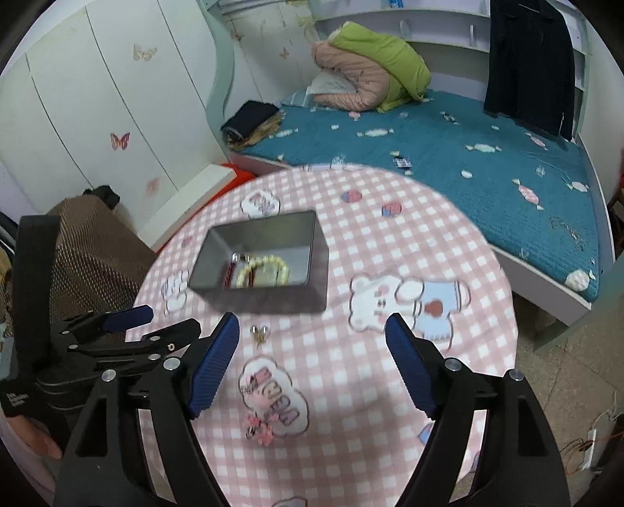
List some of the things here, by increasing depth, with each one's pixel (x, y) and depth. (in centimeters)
- pink flower hair clip: [255, 428]; 19.2 cm
- pale yellow bead bracelet: [283, 275]; 29.0 cm
- gray box: [298, 238]; 29.9 cm
- pink blanket: [371, 82]; 98.5 cm
- black folded clothing: [252, 114]; 115.6 cm

